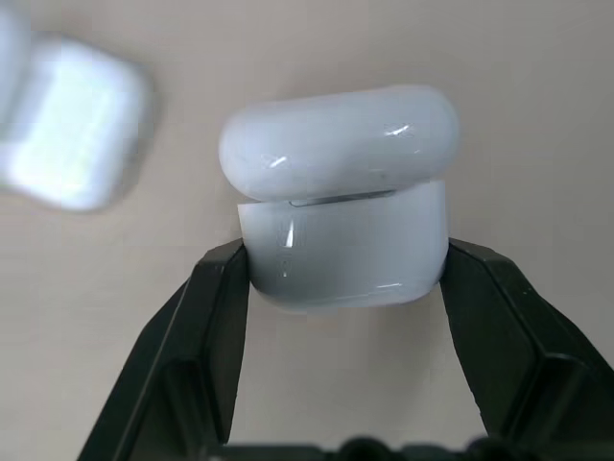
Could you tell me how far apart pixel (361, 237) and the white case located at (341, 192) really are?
0.011 m
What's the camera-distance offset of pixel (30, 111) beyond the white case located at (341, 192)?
0.021 m
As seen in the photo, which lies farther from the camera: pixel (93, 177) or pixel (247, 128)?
pixel (93, 177)
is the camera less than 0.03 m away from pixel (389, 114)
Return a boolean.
false
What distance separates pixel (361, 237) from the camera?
0.084 m
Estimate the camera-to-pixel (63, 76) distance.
0.101 m
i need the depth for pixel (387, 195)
0.083 m
